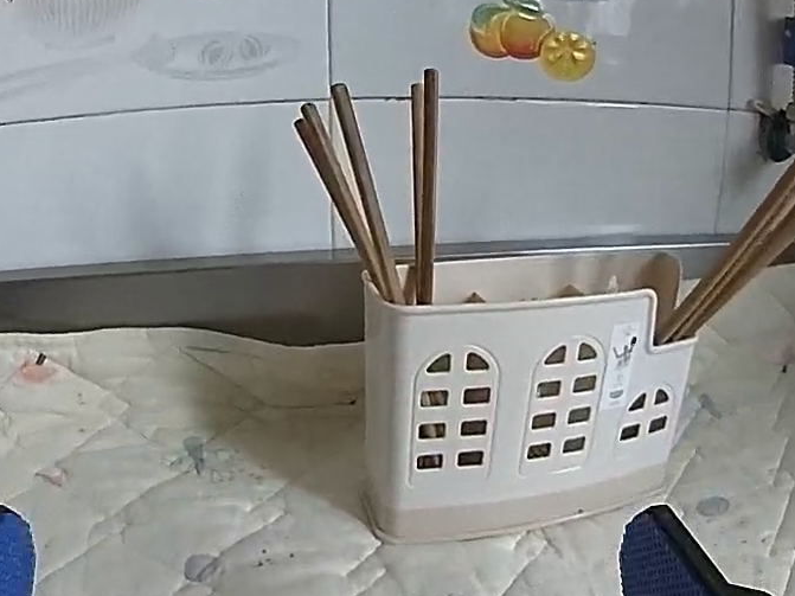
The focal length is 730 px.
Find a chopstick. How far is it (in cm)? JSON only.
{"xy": [369, 188], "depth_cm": 35.9}
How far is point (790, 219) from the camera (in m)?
0.336
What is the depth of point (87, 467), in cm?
45.8
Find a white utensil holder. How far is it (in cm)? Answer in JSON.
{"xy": [527, 408], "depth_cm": 37.2}
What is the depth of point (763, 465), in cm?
43.5
